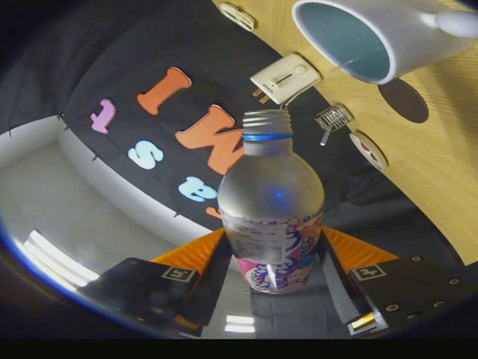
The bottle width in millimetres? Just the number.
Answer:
59
